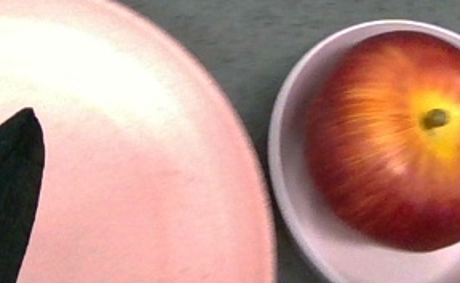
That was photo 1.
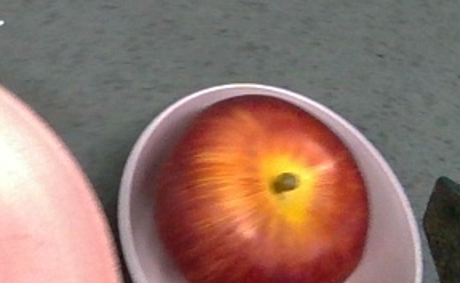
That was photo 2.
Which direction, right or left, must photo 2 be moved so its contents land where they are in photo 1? right
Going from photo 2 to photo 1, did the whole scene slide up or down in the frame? up
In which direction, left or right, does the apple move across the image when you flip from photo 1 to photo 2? left
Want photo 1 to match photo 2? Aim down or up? up
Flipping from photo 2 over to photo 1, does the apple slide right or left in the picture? right
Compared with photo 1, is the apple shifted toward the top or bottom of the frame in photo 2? bottom
